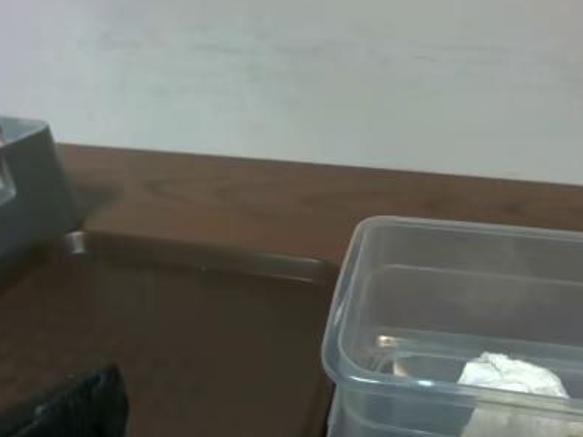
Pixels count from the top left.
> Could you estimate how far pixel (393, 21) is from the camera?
520 mm
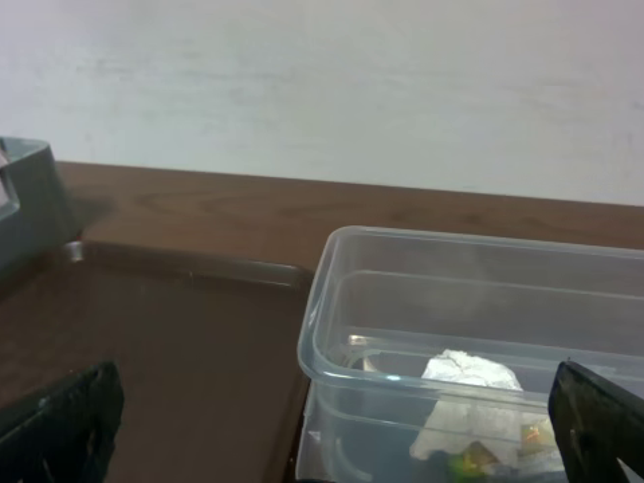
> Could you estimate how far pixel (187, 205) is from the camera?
543 mm
